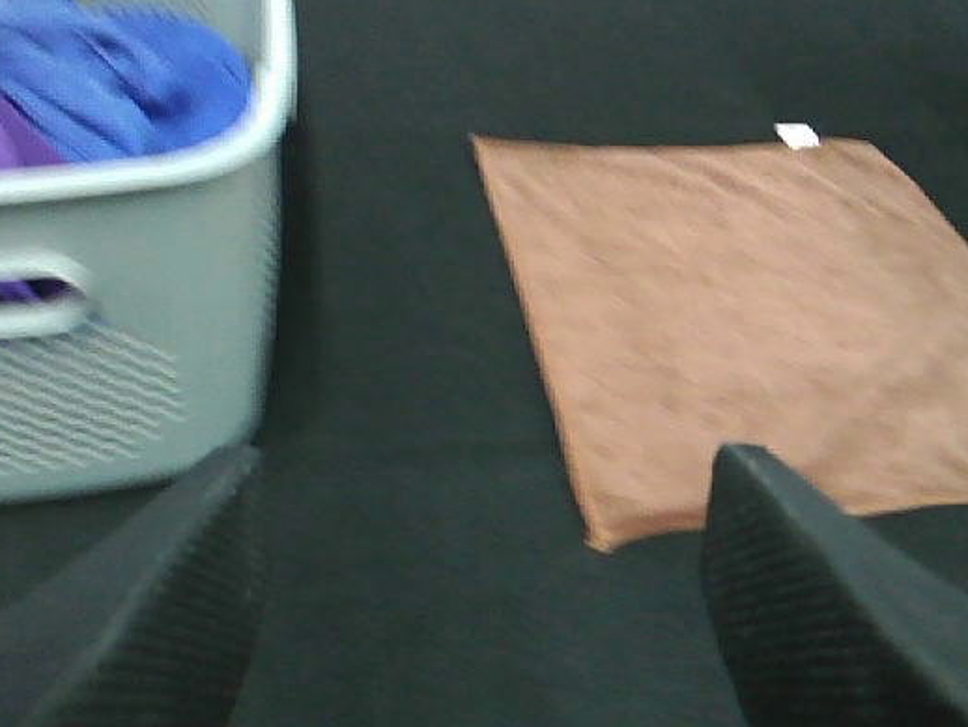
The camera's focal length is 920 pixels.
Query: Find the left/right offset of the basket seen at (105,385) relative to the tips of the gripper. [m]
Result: Left: 0.117 meters.
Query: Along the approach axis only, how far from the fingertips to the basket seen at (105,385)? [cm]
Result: 15.9 centimeters.
